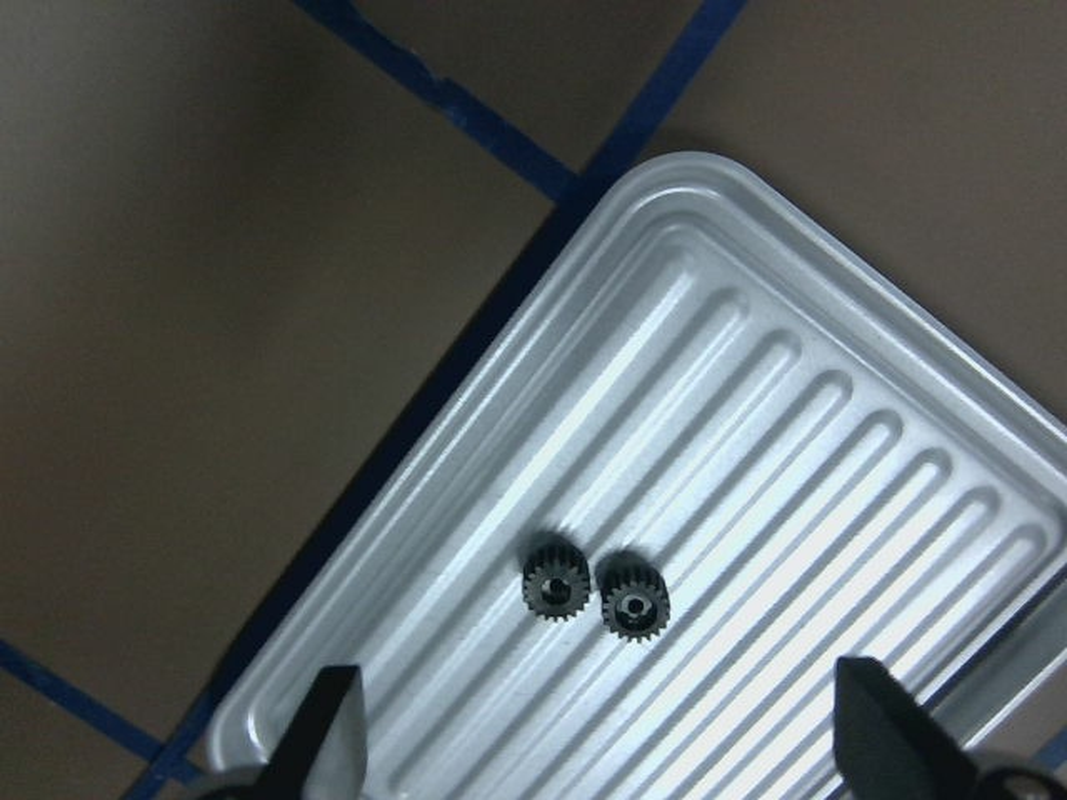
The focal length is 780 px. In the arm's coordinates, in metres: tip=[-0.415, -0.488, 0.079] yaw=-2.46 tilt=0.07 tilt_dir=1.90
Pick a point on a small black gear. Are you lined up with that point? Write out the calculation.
Small black gear: pixel (557, 570)
Spot straight below the gripper: (581, 530)
Error right in the picture ≈ -0.008 m
Error up in the picture ≈ -0.008 m
Picture right, in the arm's axes = (cos(yaw), sin(yaw)) = (cos(-2.46), sin(-2.46)) = (-0.777, -0.630)
Picture up, in the arm's axes = (-sin(yaw), cos(yaw)) = (0.630, -0.777)
Move = error right × picture right + error up × picture up = -0.008 × (-0.777, -0.630) + (-0.008) × (0.630, -0.777) = (0.001, 0.011) m
New position = tip + move = (-0.415, -0.488) + (0.001, 0.011) = (-0.414, -0.477) m
Length of the move = √(0.001² + 0.011²) = 0.011 m
Lined up (within 0.02 m)? 0.011 < 0.02, so yes
